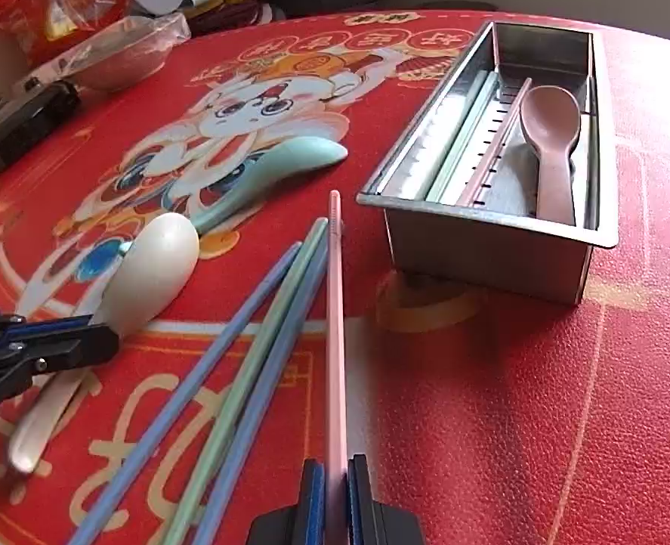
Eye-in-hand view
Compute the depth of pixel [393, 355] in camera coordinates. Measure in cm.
It's 17.4 centimetres away.
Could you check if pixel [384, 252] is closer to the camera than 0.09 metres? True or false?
false
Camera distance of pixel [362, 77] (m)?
I'd say 0.390 metres.
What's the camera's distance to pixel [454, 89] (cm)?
Estimated at 25.6 centimetres.
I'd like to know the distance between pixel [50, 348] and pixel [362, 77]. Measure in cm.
That's roughly 33.0 centimetres.
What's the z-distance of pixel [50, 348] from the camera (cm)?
About 17.2 centimetres.
